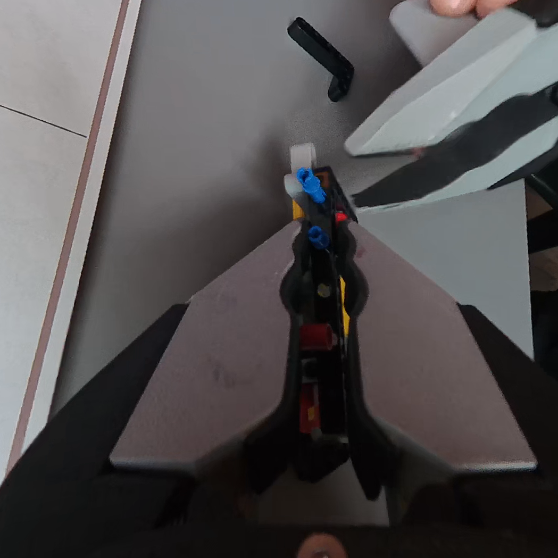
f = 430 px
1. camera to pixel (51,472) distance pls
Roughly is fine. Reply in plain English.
Close to 7cm.
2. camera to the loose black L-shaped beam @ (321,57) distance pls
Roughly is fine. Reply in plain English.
Close to 22cm.
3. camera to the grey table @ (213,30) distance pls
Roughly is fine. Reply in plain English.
Close to 19cm.
